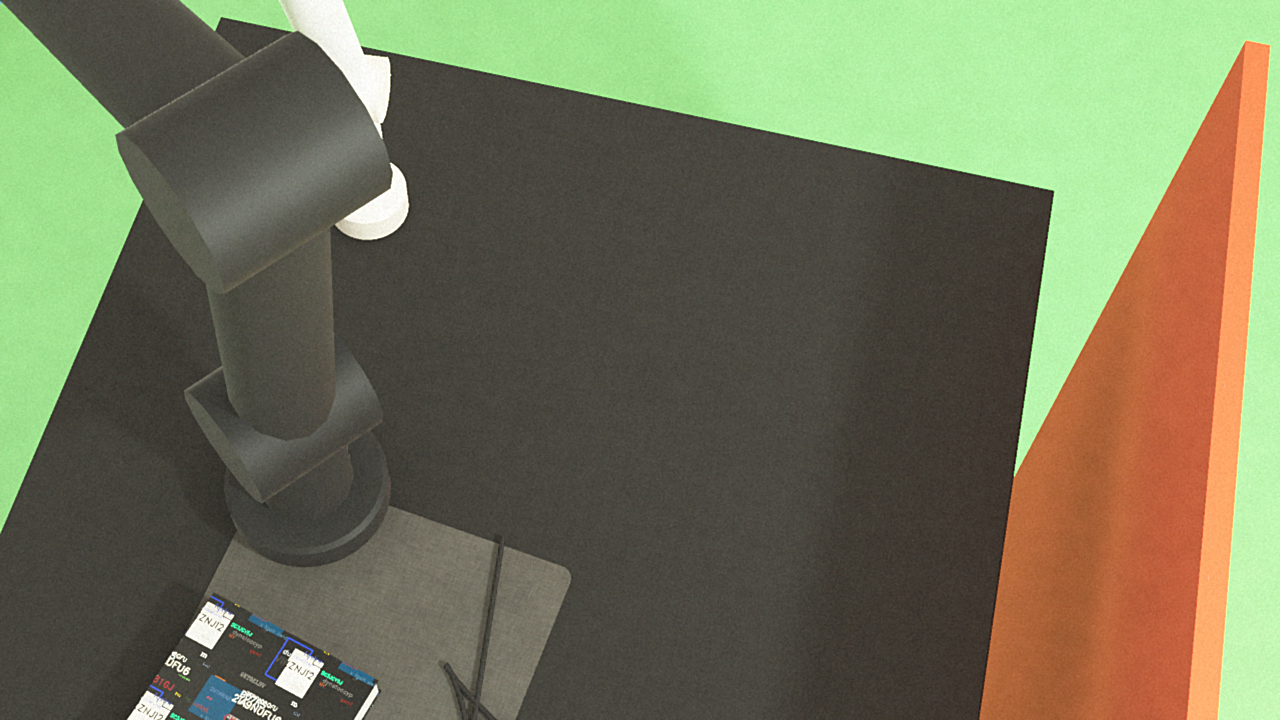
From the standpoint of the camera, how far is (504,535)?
1.503 meters

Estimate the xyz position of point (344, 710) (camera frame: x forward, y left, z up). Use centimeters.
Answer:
(140.0, 22.7, -27.0)

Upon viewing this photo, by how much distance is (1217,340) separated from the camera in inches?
52.99

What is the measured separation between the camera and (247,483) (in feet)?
4.447

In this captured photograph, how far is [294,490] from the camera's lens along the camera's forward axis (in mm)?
1412

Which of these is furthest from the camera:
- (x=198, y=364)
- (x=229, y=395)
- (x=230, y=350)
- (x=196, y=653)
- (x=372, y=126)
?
(x=198, y=364)

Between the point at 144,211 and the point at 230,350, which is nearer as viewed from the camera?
the point at 230,350

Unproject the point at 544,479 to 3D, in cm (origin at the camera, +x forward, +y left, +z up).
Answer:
(152.8, 8.0, -10.0)

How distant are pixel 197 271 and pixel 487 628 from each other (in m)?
0.542

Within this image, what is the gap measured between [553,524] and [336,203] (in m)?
0.586

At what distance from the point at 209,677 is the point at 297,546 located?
4.81 inches

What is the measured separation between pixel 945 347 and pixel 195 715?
2.308ft

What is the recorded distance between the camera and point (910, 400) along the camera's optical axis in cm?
157.6

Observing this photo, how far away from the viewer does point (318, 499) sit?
1437 millimetres

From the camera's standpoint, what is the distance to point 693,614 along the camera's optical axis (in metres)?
1.477

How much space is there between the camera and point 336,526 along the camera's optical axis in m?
1.463

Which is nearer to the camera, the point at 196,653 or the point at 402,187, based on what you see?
the point at 196,653

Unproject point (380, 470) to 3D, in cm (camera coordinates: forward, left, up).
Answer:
(148.7, 21.2, -9.0)

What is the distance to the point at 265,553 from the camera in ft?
4.826

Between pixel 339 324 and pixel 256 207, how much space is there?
653mm

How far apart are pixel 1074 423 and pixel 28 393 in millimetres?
1456

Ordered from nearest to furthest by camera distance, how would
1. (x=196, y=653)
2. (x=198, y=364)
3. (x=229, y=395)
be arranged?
1. (x=229, y=395)
2. (x=196, y=653)
3. (x=198, y=364)
